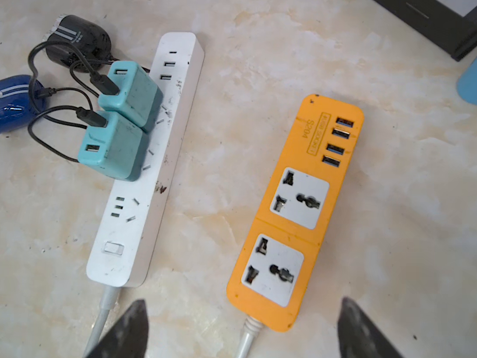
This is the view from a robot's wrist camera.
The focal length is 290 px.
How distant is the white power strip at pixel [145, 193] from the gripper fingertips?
170 millimeters away.
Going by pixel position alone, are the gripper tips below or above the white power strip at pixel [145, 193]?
The gripper tips appear below the white power strip at pixel [145, 193] in the picture.
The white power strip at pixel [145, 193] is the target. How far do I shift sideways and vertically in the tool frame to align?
The alignment correction needed for the white power strip at pixel [145, 193] in gripper coordinates is 82 millimeters left and 49 millimeters down.
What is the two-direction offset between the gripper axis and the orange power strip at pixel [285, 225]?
The gripper should go 29 millimeters right and 47 millimeters down.
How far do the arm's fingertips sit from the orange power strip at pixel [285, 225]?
About 116 millimeters.
